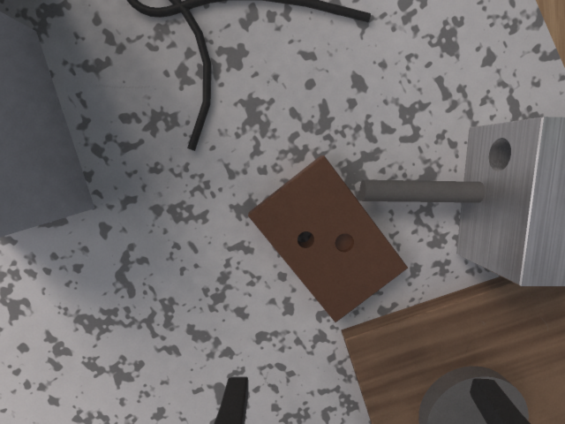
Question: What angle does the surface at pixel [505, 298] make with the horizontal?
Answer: 0 deg

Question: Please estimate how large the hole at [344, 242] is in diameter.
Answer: 0.9 cm

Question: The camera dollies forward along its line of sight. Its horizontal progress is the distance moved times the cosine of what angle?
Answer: 80 deg

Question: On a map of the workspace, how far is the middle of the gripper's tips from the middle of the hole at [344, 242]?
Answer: 3.8 cm

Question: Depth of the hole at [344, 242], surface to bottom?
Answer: 0.4 cm

